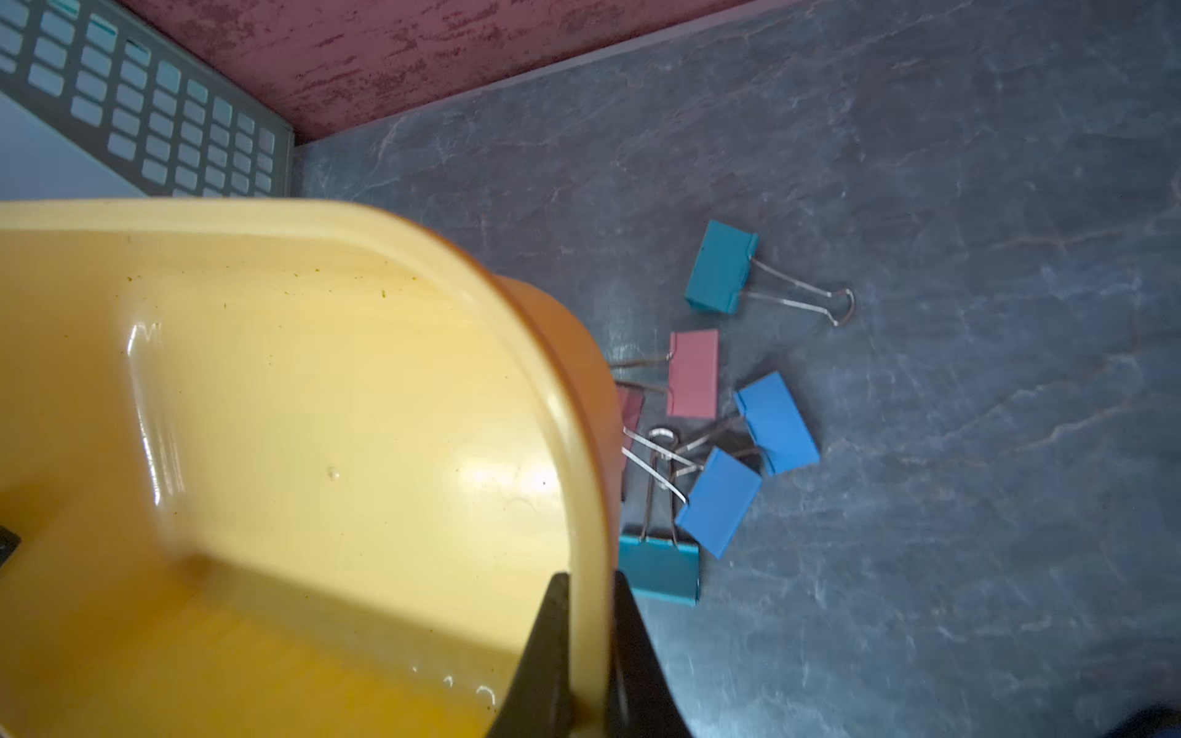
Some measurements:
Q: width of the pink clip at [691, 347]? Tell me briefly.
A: For the pink clip at [691, 347], the width is 3.2 cm.
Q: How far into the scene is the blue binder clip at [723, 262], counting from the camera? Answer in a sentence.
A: The picture puts the blue binder clip at [723, 262] at a depth of 27.0 cm.
